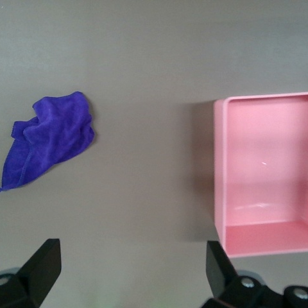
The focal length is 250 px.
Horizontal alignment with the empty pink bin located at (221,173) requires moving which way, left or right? Right.
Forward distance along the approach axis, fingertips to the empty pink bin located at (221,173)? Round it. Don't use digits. Thirty-two centimetres.
